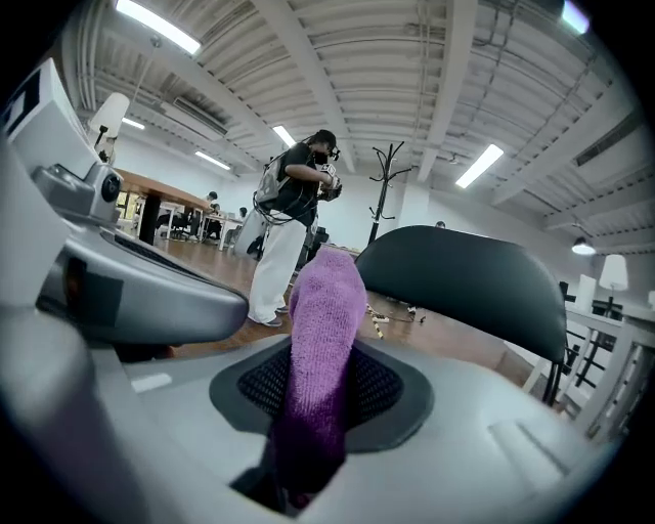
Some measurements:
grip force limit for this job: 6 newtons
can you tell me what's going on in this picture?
a gripper camera view shows a purple fabric item up close, with a dark chair back behind it and a person wearing a backpack standing in a big bright room.
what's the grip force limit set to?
6 newtons
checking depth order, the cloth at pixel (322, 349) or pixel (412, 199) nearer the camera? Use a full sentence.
In the comparison between the cloth at pixel (322, 349) and pixel (412, 199), the closer to the camera is the cloth at pixel (322, 349).
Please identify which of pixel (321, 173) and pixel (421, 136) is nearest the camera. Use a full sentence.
The nearer to the camera, of pixel (321, 173) and pixel (421, 136), is pixel (321, 173).
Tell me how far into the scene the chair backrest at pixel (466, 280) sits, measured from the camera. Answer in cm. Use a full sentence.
The estimated depth of the chair backrest at pixel (466, 280) from the camera is 20.8 centimetres.
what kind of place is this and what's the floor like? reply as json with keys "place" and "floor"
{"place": "large indoor room with a white ceiling", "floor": "brown, wood-look"}
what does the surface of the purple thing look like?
it has a fuzzy, knitted-looking texture.
